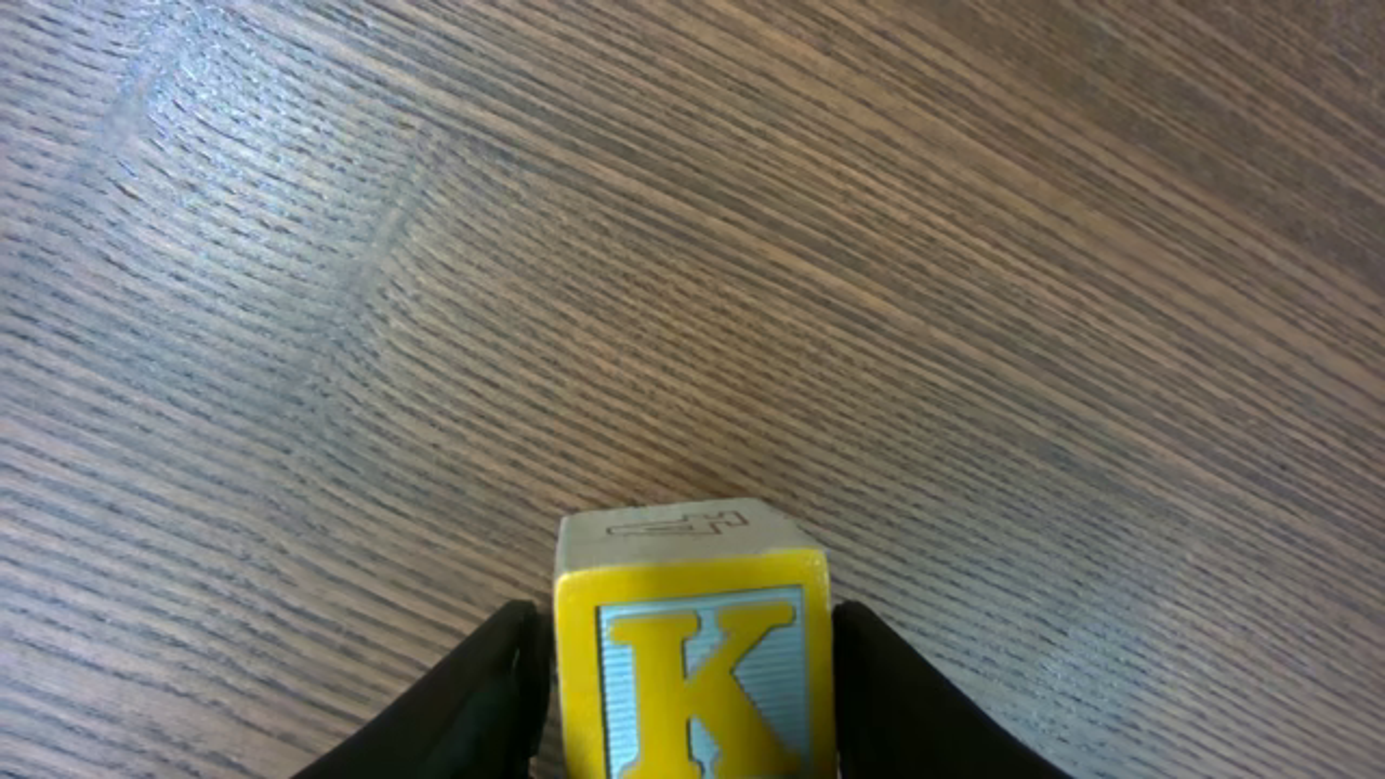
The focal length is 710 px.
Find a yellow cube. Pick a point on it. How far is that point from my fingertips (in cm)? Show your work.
Where the fingertips would meet: pixel (686, 639), depth ≈ 9.5 cm
Yellow cube: pixel (689, 581), depth ≈ 6.9 cm
Forward = object depth - fingertip depth = 6.9 - 9.5 = -2.6 cm
Right of the fingertips ≈ 0.1 cm
Down from the fingertips ≈ -1.5 cm
Total distance = √(forward² + right² + down²) = √((-2.6)² + 0.1² + (-1.5)²) = 3.0 cm
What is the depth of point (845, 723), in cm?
8.5
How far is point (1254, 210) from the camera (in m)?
0.117
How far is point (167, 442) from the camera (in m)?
0.094
